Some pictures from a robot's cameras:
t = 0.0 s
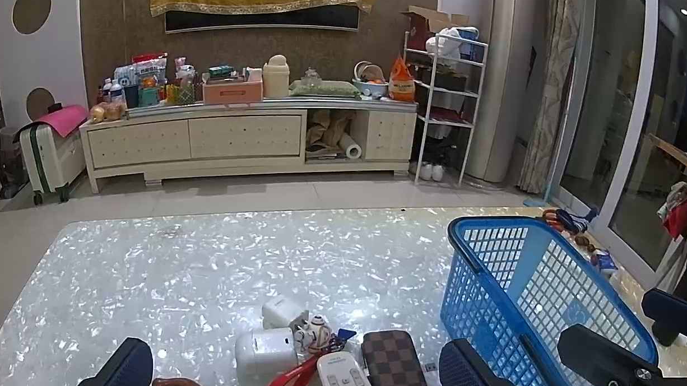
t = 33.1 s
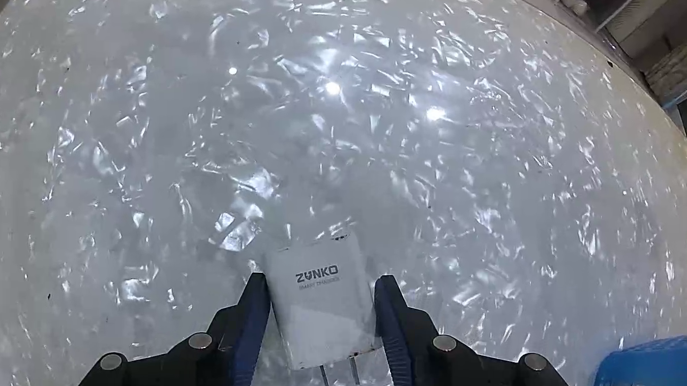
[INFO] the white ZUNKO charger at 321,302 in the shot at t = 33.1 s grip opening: 3 cm
